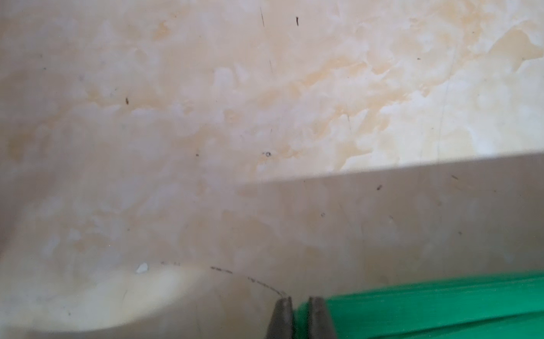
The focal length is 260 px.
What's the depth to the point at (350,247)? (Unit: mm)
162 mm
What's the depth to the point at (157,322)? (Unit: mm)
163 mm
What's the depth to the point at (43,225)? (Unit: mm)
177 mm
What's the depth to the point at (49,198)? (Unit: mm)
179 mm
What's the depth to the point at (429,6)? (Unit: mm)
184 mm
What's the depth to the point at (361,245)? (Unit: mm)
161 mm
